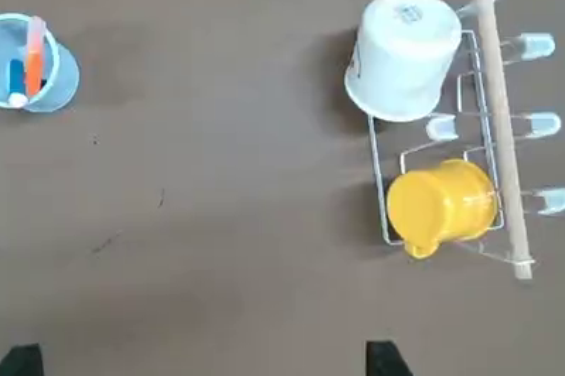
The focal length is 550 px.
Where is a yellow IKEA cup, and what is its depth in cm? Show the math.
Position in the image: (443, 204)
Edge pixels: (391, 224), (493, 185)
Span in the image = sqrt((493 - 391)**2 + (224 - 185)**2) = 109 px
Actual span ~ 9.8 cm
Depth = focal length * actual span / span in the image = 550 * 9.8 / 109 = 49.4 cm
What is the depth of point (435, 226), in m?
0.470
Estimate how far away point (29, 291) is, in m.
0.611
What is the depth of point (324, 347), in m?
0.620
